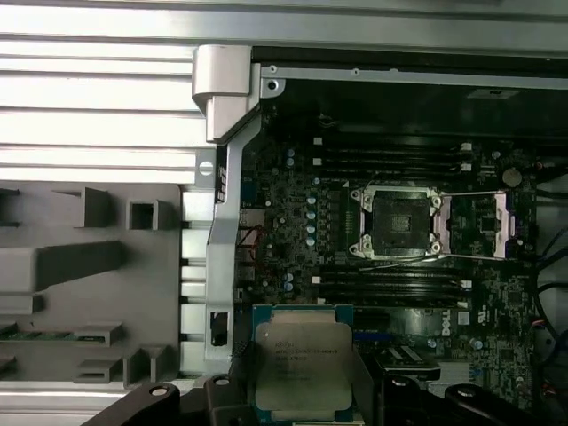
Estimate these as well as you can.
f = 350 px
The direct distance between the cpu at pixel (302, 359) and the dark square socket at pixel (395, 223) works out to 24 centimeters.
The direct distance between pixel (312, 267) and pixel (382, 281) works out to 7 centimeters.
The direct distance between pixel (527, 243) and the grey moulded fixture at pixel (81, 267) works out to 43 centimeters.
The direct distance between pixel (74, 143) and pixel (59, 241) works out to 11 centimeters.
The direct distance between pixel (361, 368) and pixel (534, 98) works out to 22 centimeters.
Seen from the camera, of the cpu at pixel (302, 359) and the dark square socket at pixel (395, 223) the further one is the dark square socket.
